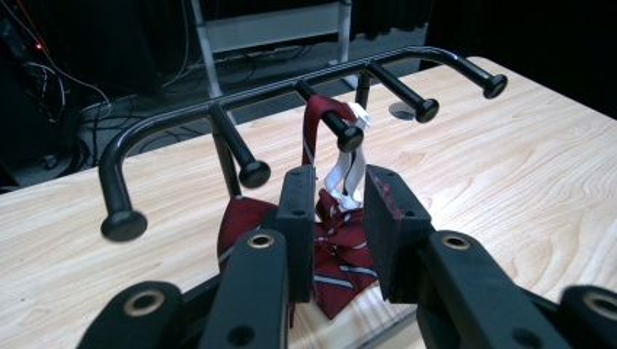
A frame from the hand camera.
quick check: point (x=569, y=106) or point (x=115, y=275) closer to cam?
point (x=115, y=275)
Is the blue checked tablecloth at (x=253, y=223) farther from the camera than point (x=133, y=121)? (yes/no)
The camera can't see the blue checked tablecloth from here.
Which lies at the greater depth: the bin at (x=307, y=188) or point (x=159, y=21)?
I can't find the bin in this picture.
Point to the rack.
(x=248, y=102)
